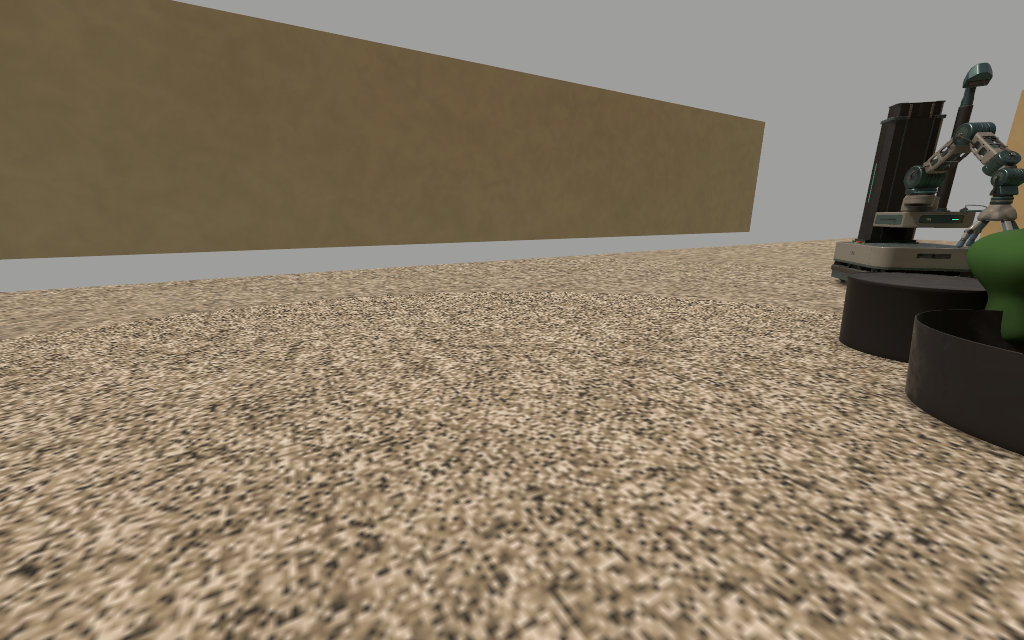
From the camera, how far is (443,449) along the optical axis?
72.1cm

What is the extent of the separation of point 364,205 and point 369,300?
4.058 meters

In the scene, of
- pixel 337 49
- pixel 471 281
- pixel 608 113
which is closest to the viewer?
pixel 471 281

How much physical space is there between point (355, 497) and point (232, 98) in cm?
571.2

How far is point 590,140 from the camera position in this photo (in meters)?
7.194

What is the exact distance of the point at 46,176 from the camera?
3989 millimetres

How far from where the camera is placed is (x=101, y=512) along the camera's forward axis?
569 millimetres

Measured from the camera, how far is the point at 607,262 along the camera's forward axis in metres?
3.606

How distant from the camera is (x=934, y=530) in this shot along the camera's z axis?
21.01 inches

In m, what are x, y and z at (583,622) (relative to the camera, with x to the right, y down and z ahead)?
(0.074, 0.315, 0.414)

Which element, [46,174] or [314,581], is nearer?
[314,581]

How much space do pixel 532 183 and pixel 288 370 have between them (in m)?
6.279

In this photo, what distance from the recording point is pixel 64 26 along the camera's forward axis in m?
3.838

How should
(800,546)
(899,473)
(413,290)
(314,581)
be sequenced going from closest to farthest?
(314,581)
(800,546)
(899,473)
(413,290)

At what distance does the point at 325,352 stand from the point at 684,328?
4.115 ft

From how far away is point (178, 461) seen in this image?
2.256ft

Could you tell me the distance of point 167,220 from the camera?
4.523 metres

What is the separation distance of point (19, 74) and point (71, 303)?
3822 mm

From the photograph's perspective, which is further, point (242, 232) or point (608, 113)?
point (608, 113)

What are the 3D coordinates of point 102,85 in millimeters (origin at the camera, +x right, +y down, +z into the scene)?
(-4163, -2384, 4046)

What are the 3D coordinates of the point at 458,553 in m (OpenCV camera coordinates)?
(-0.067, 0.293, 0.499)

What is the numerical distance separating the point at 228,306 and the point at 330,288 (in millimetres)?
548

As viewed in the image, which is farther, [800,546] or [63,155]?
[63,155]
